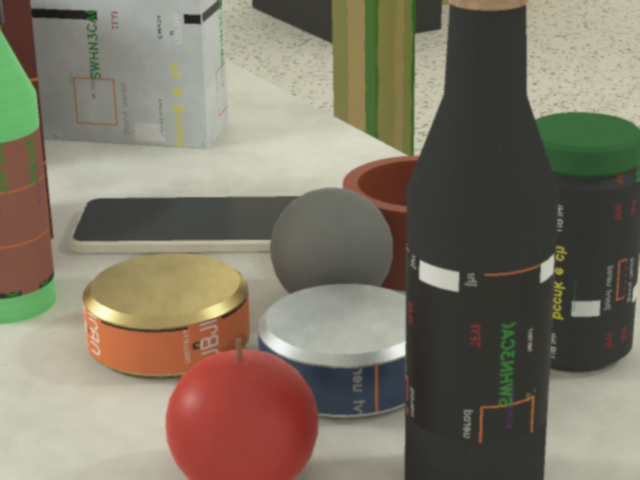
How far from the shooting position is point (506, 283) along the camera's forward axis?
54.9cm

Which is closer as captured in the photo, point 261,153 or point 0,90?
point 0,90

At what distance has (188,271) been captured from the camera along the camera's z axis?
2.453ft

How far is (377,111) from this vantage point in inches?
89.39

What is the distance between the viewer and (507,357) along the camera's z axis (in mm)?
562

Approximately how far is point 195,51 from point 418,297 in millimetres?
477

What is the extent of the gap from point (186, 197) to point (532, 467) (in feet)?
1.278

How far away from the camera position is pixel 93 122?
1040 mm

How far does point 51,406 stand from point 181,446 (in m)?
0.122

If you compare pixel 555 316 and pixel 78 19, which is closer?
pixel 555 316

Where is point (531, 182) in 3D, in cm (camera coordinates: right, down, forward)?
(8.0, -2.2, 54.2)

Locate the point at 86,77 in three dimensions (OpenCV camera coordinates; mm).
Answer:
(-168, -117, 1027)

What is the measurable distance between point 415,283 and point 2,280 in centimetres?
28.6

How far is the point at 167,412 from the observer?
606mm

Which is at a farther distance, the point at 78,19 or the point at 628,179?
the point at 78,19

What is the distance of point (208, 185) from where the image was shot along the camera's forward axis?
3.153ft

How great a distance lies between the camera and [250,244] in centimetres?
85.3
